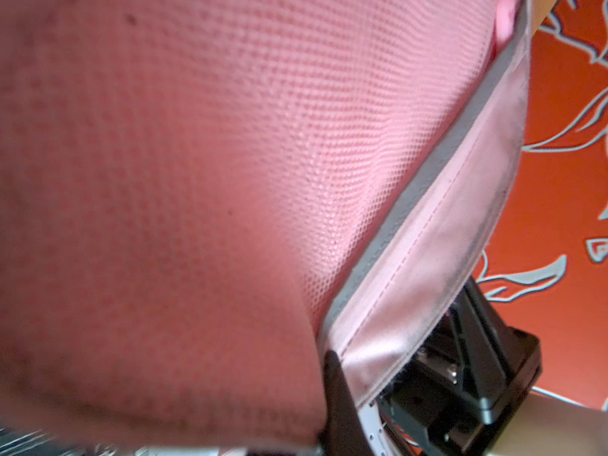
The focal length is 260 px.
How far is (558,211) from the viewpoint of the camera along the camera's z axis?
44.3 centimetres

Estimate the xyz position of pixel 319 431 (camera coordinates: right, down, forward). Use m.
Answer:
(0.004, 0.051, 0.069)

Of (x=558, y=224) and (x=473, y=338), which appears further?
(x=558, y=224)

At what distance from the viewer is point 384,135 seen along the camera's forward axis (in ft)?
0.269

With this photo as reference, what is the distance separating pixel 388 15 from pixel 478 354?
0.161 m

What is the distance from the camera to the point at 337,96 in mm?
62

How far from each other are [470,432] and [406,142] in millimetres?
158

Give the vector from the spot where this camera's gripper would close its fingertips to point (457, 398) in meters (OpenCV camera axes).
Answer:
(0.090, 0.047, 0.058)

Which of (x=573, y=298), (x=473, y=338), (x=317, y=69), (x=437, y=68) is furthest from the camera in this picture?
(x=573, y=298)

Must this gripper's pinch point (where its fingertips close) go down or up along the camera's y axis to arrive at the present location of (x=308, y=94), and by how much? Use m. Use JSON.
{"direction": "up", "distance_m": 0.077}

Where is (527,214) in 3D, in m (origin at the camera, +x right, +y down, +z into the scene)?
(0.421, -0.024, 0.473)

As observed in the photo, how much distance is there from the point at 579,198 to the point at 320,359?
576 mm

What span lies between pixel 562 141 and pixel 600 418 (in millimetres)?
495

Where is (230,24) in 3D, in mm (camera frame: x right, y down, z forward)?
(-14, -36, 47)

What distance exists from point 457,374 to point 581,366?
48.7 cm

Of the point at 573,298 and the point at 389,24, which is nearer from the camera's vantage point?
the point at 389,24

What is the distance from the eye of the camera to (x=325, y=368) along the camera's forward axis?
0.083 metres

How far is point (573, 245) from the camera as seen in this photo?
430mm

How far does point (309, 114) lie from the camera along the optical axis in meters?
0.060

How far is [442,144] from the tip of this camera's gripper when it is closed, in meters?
0.096

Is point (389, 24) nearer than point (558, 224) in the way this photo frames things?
Yes

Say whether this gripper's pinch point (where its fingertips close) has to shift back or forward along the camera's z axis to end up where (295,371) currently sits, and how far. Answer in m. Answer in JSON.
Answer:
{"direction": "back", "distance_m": 0.021}

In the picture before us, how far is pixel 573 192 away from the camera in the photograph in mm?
430

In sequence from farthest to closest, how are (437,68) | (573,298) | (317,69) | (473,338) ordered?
(573,298), (473,338), (437,68), (317,69)

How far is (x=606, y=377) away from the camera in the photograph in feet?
1.337

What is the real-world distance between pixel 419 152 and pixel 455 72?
0.034m

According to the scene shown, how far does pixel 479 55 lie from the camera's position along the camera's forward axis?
0.343ft
